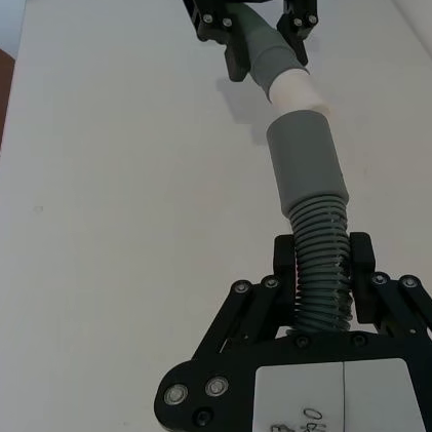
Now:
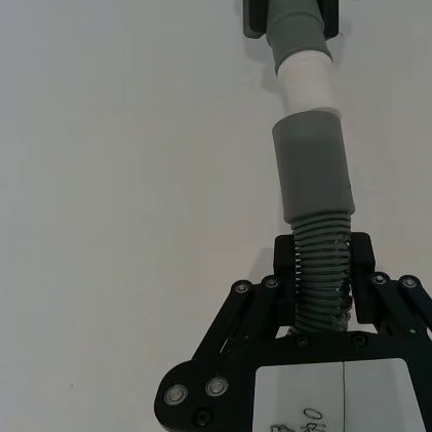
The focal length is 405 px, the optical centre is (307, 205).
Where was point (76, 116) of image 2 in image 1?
[100, 198]
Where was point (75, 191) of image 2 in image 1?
[106, 258]
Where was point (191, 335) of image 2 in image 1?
hidden
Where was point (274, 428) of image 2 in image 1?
on the gripper
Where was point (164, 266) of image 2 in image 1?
[189, 310]
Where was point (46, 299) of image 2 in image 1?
[92, 350]
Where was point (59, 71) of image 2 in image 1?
[82, 165]
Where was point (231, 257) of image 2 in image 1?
hidden
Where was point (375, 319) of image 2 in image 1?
on the gripper
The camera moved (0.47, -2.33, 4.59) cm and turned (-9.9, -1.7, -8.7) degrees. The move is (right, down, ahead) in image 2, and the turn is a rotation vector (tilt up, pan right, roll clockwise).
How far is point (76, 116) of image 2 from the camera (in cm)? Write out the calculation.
Same point in image 1: (100, 198)
Lens distortion: small
Without the rotation = (100, 198) rotated by (9.9, 1.7, 8.7) degrees = (119, 97)
Parallax in x = 119 - 76 = 43 px
Pixels from centre = 119 - 307 = -188 px
Depth = (focal length · move right - pixels from centre · move ahead) / parallax = (405 · 0.47 - (-188) · 4.59) / 43 = (190.35 - (-862.92)) / 43 = 1053.27 / 43 = 24.5 cm
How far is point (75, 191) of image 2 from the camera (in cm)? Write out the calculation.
Same point in image 1: (106, 258)
Lens distortion: small
Without the rotation = (106, 258) rotated by (9.9, 1.7, 8.7) degrees = (121, 158)
Parallax in x = 121 - 75 = 46 px
Pixels from centre = 121 - 307 = -186 px
Depth = (focal length · move right - pixels from centre · move ahead) / parallax = (405 · 0.47 - (-186) · 4.59) / 46 = (190.35 - (-853.74)) / 46 = 1044.09 / 46 = 22.7 cm
